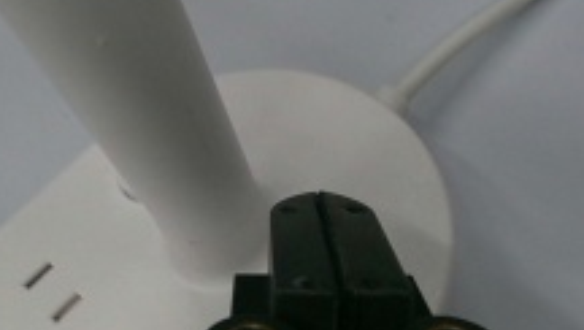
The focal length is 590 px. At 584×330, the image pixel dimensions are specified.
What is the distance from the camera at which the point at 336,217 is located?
0.092 m

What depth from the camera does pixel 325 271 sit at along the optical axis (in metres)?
0.078

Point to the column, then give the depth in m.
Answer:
(90,6), 0.071 m

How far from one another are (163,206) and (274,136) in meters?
0.046

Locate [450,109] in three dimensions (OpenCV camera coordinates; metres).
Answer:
(0.047, -0.016, 0.179)

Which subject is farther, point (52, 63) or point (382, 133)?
point (382, 133)

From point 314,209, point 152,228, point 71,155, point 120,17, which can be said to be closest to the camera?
point 120,17

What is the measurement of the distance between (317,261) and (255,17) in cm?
15.3

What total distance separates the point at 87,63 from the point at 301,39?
13.5 centimetres

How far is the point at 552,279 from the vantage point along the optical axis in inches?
5.71

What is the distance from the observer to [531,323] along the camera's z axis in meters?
0.140

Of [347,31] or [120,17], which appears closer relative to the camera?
[120,17]

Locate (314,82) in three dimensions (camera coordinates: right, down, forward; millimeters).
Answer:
(6, -21, 155)

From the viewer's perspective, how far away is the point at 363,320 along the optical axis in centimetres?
7.3

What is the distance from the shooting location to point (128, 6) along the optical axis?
7.4cm

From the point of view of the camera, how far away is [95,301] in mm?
129

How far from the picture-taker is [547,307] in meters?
0.142
